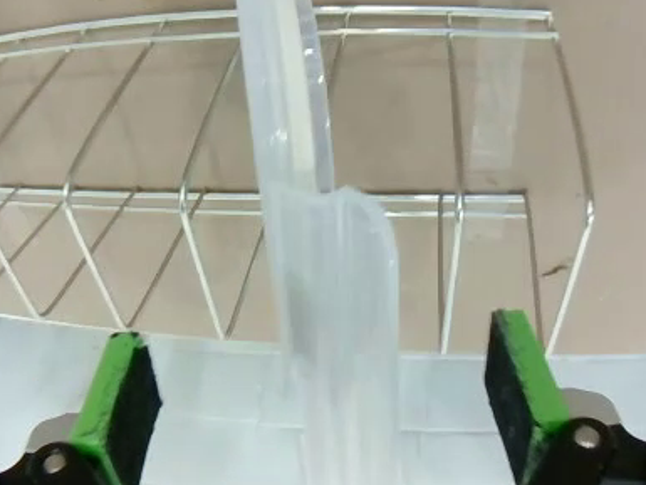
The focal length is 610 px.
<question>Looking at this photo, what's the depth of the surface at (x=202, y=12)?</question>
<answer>Roughly 22.0cm</answer>
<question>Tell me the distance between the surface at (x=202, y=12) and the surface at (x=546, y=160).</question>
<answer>Roughly 14.8cm</answer>
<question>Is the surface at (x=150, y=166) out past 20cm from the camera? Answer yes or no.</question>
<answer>Yes</answer>
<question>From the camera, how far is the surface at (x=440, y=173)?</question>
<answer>Roughly 24.7cm</answer>
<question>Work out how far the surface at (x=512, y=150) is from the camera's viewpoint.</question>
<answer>Roughly 23.2cm</answer>
